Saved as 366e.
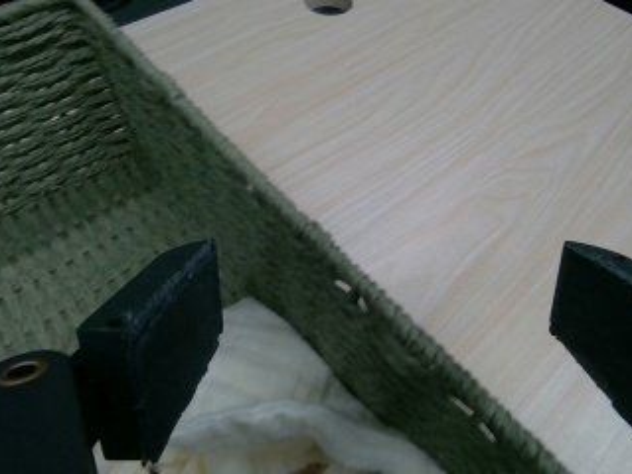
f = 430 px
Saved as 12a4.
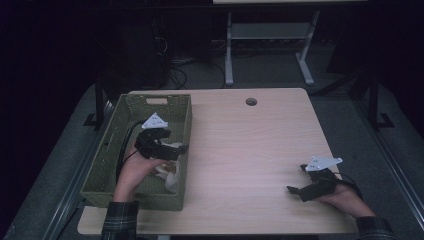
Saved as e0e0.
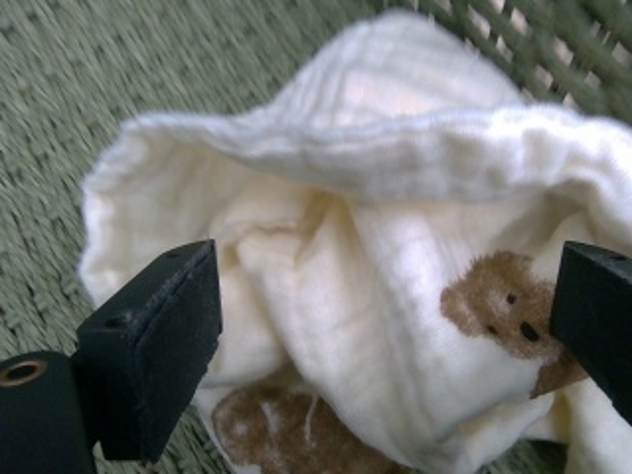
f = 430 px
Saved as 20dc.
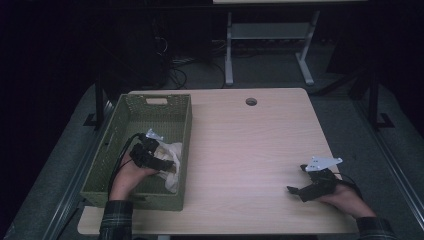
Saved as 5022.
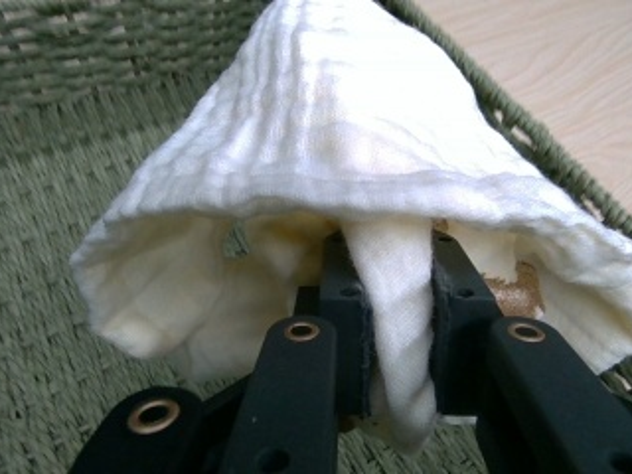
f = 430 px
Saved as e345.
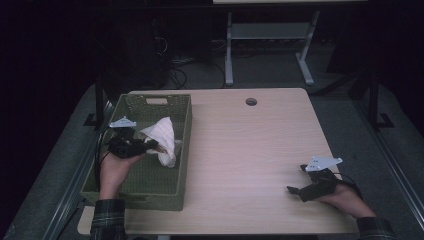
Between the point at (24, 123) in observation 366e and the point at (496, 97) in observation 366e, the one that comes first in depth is the point at (24, 123) in observation 366e.
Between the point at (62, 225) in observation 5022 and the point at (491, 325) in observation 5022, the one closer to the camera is the point at (491, 325) in observation 5022.
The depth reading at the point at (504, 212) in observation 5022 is 80 mm.
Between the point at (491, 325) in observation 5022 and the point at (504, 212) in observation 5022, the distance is 22 mm.
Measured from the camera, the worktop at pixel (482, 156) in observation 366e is 323 mm away.
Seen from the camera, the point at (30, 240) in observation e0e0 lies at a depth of 161 mm.
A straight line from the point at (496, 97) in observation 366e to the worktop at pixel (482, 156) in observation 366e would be 77 mm long.
